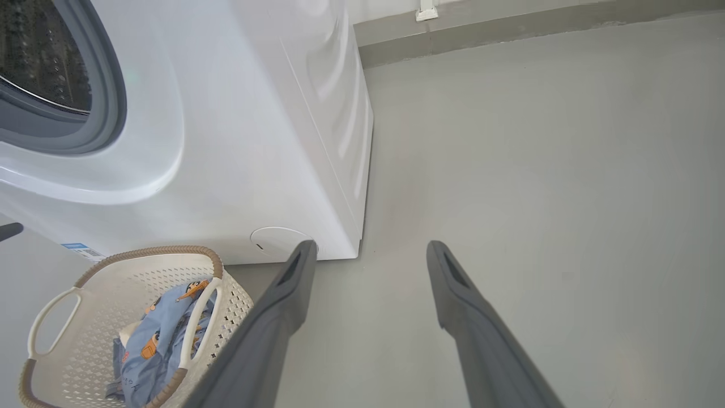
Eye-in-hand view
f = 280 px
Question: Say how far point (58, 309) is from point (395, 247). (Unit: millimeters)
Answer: 516 mm.

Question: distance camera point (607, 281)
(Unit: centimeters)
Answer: 35.2 cm.

